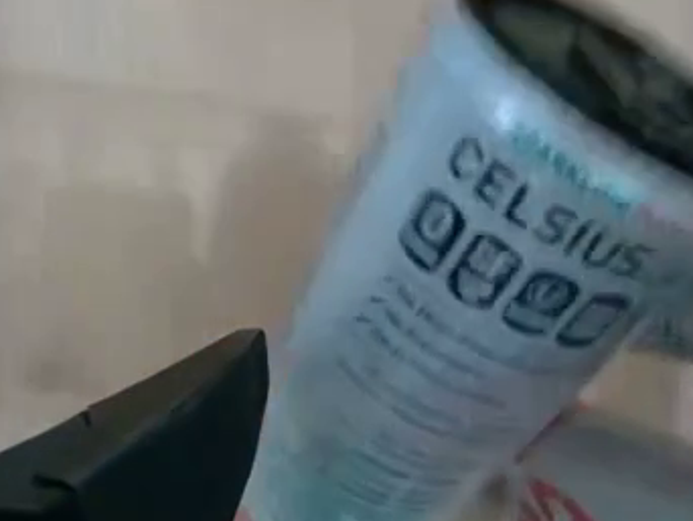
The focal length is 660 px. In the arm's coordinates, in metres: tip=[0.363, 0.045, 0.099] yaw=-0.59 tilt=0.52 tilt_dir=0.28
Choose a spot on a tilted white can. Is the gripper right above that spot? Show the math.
Tilted white can: at (491, 303)
Going straight down, the gripper lands at: (490, 366)
Offset right in the picture ≈ -0.006 m
Offset up in the picture ≈ 0.011 m
Picture right, in the arm's axes = (cos(yaw), sin(yaw)) = (cos(-0.59), sin(-0.59)) = (0.831, -0.556)
Picture up, in the arm's axes = (-sin(yaw), cos(yaw)) = (0.556, 0.831)
Move = offset right * picture right + offset up * picture up = -0.006 * (0.831, -0.556) + 0.011 * (0.556, 0.831) = (0.001, 0.012) m
Goal = tip + move = (0.363, 0.045) + (0.001, 0.012) = (0.364, 0.057) m
Length of the move = sqrt(0.001^2 + 0.012^2) = 0.012 m
Lined up (within 0.02 m)? 0.012 < 0.02, so yes
